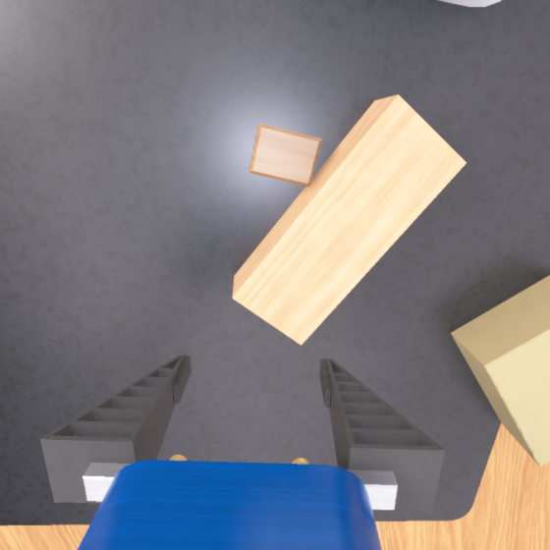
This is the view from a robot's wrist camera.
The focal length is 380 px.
depth margin the spot at (473, 169) over the block located at (346, 218):
2.8 centimeters.
the spot at (77, 112)-the spot at (475, 257) closer to camera:
The spot at (77, 112).
straight-line distance the block located at (346, 218) to the spot at (475, 257):
9.7 centimeters.
